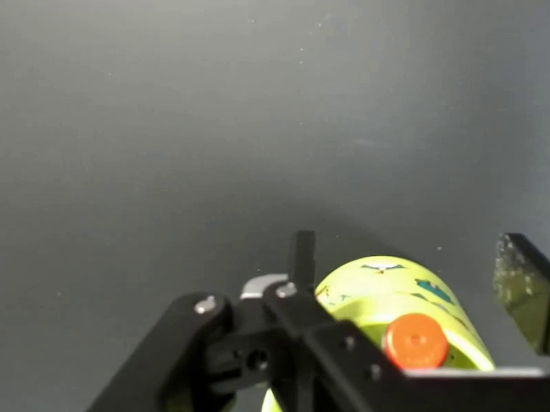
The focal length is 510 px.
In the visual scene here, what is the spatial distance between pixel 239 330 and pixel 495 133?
0.177 metres

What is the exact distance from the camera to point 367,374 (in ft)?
0.282

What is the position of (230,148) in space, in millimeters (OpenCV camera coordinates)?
(-22, -29, 264)

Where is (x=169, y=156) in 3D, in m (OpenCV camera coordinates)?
(-0.055, -0.026, 0.271)

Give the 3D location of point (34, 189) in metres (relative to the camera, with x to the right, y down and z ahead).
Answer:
(-0.130, -0.009, 0.289)

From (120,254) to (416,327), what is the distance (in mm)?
188

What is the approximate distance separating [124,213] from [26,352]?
103mm

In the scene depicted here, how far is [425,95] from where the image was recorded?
0.790ft

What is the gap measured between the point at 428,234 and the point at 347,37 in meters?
0.105

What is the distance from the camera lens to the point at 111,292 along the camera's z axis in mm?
288

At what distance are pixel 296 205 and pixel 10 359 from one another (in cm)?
19.1

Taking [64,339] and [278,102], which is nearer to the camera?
[278,102]

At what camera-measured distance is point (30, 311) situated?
30.0cm

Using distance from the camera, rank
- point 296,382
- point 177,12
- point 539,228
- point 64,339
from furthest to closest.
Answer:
point 64,339 > point 177,12 > point 539,228 > point 296,382

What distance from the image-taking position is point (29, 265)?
296 mm

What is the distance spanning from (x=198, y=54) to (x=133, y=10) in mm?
40

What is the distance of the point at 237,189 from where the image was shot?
0.266m

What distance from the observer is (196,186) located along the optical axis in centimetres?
27.0

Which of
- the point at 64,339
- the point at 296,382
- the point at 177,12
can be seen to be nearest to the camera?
the point at 296,382

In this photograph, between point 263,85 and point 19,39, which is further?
point 19,39

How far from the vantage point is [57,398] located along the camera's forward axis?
304 mm

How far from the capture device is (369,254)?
256 millimetres

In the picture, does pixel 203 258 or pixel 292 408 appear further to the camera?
pixel 203 258
